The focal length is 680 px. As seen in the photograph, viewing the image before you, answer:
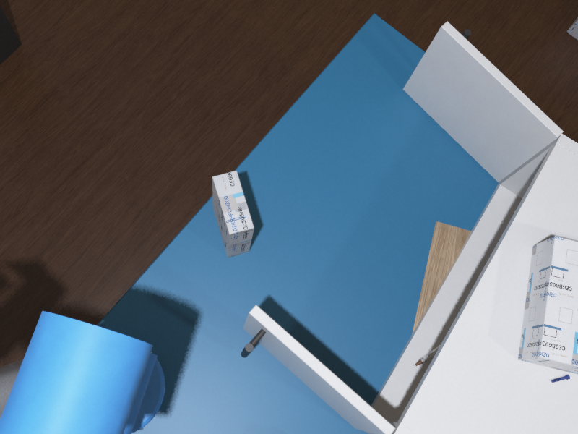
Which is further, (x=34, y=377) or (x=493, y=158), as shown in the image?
(x=493, y=158)

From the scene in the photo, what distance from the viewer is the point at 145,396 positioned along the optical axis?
101.4 centimetres

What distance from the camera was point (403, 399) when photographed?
1.07 m

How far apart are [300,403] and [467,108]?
54.0 centimetres

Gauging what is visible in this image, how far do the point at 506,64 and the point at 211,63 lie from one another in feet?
2.99

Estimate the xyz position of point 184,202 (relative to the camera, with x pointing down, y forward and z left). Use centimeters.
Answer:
(-4.1, 191.4, 29.2)

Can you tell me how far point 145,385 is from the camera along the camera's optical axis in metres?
0.91

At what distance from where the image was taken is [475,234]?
1.15 meters

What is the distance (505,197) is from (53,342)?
0.82 meters

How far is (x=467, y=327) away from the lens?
899 millimetres

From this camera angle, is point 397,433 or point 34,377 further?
point 397,433

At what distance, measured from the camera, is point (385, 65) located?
122.9 centimetres

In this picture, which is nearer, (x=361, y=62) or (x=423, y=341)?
(x=423, y=341)

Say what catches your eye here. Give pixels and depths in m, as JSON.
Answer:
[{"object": "box", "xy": [232, 213], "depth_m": 0.958}]

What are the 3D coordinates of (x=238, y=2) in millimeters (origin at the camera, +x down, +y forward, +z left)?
(-654, 2087, 155)

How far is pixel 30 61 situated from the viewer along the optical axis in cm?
197.2

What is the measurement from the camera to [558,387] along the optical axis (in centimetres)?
89.2

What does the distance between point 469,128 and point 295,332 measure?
445 mm
